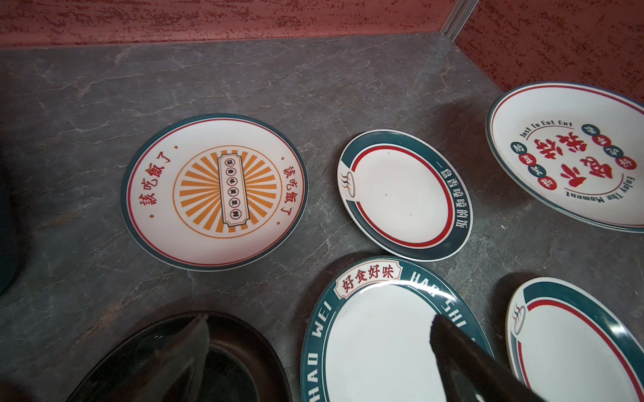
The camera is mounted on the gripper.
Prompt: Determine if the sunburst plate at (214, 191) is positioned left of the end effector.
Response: yes

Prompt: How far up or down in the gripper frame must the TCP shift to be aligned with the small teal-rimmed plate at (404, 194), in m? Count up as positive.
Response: -0.041

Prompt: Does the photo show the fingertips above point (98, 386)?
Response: yes

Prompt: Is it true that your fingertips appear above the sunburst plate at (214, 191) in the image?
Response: no

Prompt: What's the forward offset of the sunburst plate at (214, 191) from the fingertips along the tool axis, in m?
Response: 0.163

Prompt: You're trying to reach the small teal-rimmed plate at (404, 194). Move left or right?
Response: right

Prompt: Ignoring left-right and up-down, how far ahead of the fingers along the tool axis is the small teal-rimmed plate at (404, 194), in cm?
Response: 20.7

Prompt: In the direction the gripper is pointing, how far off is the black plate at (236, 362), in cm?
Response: 4.4

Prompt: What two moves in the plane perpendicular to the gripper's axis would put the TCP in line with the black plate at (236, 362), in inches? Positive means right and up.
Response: (-2.5, -3.8)

